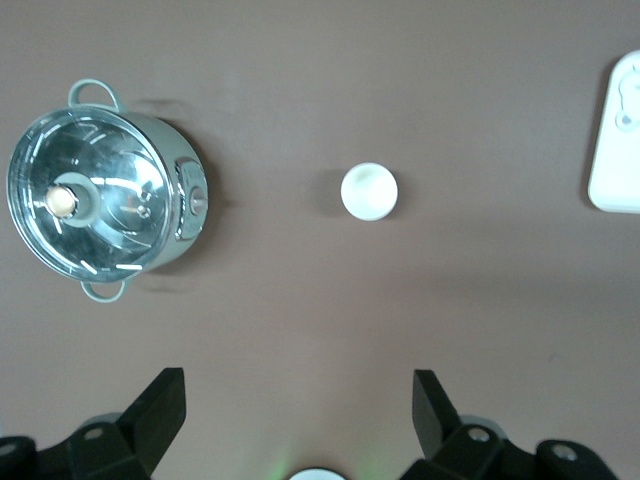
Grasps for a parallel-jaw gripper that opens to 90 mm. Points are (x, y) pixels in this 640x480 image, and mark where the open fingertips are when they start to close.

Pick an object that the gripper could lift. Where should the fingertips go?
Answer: [[339, 199], [399, 182]]

